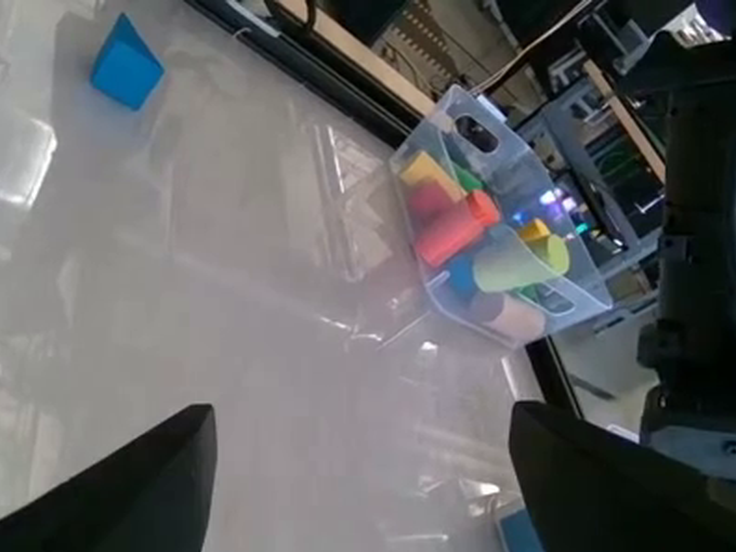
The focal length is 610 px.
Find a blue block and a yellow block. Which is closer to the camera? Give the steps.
Blue block: pixel (129, 71), depth ≈ 31.3 cm
Yellow block: pixel (422, 170), depth ≈ 49.7 cm
Depths: 31.3 < 49.7
Closer: blue block
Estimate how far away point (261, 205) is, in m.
0.368
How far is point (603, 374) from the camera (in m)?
3.338
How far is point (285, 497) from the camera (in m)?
0.263
